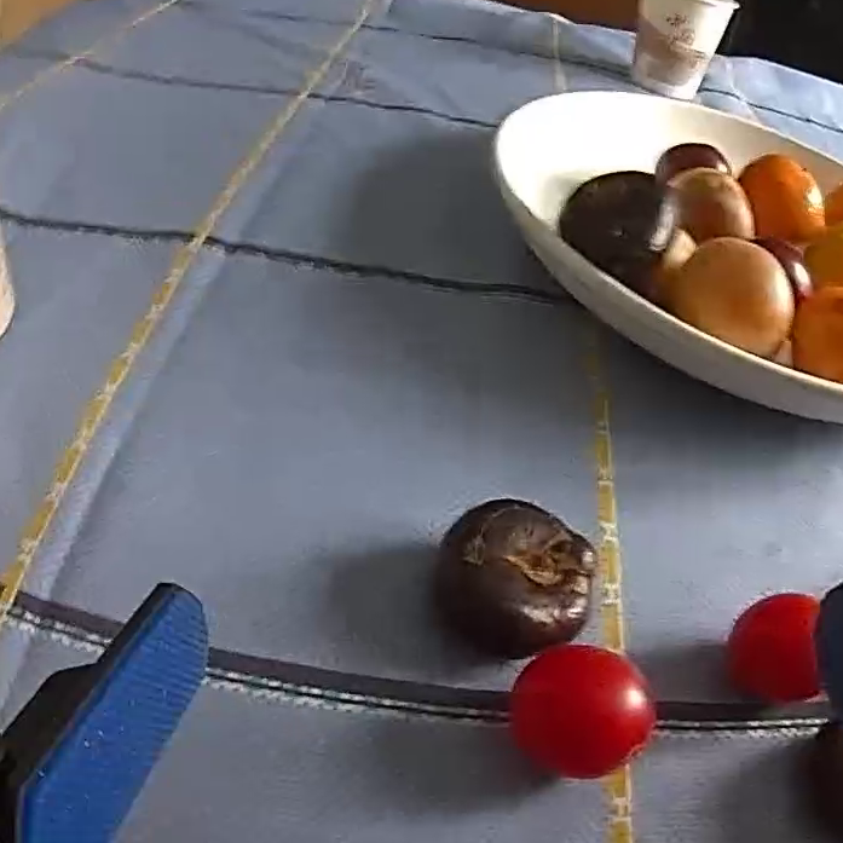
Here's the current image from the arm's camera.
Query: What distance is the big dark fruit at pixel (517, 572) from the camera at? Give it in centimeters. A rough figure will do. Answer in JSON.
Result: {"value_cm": 17}
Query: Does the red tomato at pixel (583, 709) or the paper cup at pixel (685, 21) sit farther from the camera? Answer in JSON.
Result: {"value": "paper cup"}
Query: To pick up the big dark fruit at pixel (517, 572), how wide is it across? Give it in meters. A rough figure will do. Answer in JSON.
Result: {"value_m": 0.04}
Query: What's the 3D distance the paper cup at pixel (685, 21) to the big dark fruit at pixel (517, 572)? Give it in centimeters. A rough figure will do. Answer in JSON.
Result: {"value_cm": 46}
